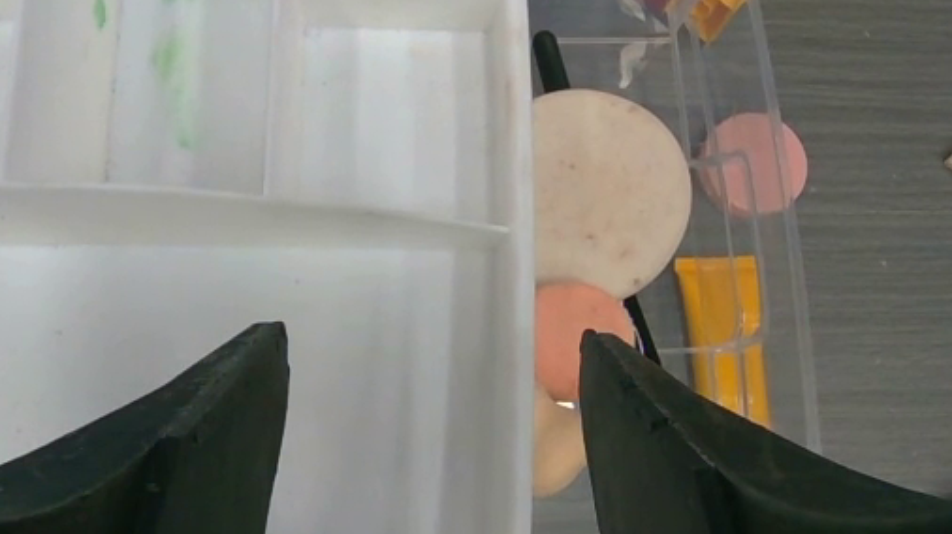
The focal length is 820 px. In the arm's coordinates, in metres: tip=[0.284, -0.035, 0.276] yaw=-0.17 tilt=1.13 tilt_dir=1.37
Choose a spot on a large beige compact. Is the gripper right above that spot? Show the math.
Large beige compact: pixel (612, 188)
Spot straight below the gripper: (419, 373)
Offset right in the image ≈ 0.080 m
Offset up in the image ≈ 0.083 m
Image right, in the arm's axes = (cos(yaw), sin(yaw)) = (cos(-0.17), sin(-0.17)) = (0.986, -0.169)
Image up, in the arm's axes = (-sin(yaw), cos(yaw)) = (0.169, 0.986)
Move = offset right × image right + offset up × image up = 0.080 × (0.986, -0.169) + 0.083 × (0.169, 0.986) = (0.093, 0.068) m
Goal = tip + move = (0.284, -0.035) + (0.093, 0.068) = (0.377, 0.033) m
Length of the move = √(0.093² + 0.068²) = 0.115 m
Lined up (within 0.02 m)? 0.115 ≥ 0.02, so no
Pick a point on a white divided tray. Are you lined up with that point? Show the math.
White divided tray: pixel (87, 100)
Spot straight below the gripper: (419, 373)
Offset right in the image ≈ -0.082 m
Offset up in the image ≈ 0.064 m
Image right, in the arm's axes = (cos(yaw), sin(yaw)) = (cos(-0.17), sin(-0.17)) = (0.986, -0.169)
Image up, in the arm's axes = (-sin(yaw), cos(yaw)) = (0.169, 0.986)
Move = offset right × image right + offset up × image up = -0.082 × (0.986, -0.169) + 0.064 × (0.169, 0.986) = (-0.070, 0.077) m
Goal = tip + move = (0.284, -0.035) + (-0.070, 0.077) = (0.214, 0.042) m
Length of the move = √((-0.070)² + 0.077²) = 0.104 m
Lined up (within 0.02 m)? 0.104 ≥ 0.02, so no
